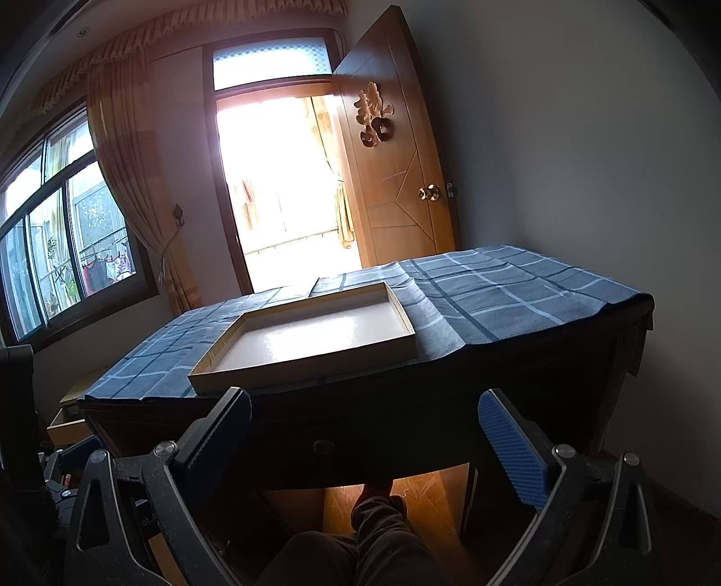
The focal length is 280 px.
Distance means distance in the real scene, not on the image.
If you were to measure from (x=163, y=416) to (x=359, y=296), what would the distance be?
0.42 meters

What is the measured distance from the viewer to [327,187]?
2.19 meters

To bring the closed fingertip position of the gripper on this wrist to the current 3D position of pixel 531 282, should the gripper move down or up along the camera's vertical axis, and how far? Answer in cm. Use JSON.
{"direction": "up", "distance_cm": 9.0}

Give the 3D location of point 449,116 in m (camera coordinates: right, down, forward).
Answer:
(0.311, -0.689, 0.776)

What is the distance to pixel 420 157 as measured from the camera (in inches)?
39.02

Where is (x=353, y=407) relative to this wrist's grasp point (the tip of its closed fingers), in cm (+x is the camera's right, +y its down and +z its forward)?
(-1.1, 7.4, 17.6)

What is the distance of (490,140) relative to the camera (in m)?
0.66

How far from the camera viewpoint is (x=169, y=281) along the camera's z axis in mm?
1226

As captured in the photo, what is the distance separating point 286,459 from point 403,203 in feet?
3.75

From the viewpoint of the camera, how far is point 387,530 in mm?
429

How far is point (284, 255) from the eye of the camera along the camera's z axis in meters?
2.19

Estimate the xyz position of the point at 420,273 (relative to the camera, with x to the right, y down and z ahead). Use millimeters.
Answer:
(141, -88, 660)

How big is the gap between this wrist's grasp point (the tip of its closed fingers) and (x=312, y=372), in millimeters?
194

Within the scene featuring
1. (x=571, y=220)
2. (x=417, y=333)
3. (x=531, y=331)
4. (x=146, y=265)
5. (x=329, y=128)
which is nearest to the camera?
(x=531, y=331)

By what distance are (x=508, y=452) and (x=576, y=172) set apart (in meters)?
0.66

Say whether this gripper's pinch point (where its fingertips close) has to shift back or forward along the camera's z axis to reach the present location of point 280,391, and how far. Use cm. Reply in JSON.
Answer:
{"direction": "forward", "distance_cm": 17.1}

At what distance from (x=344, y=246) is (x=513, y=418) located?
238.8 centimetres

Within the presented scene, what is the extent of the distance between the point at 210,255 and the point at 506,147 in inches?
58.01

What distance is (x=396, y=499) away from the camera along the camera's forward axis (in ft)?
2.26

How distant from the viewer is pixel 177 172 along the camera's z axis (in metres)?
1.14

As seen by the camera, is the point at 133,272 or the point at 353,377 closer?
the point at 353,377

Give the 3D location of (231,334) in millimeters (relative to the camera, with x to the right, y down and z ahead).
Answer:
(-238, 43, 471)

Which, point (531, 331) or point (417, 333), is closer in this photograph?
point (531, 331)

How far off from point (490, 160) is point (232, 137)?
1853 mm

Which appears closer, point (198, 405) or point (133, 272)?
point (198, 405)

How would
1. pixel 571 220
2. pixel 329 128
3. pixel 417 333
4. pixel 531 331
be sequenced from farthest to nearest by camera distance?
pixel 329 128 > pixel 571 220 > pixel 417 333 > pixel 531 331

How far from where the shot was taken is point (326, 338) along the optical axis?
1.361 ft
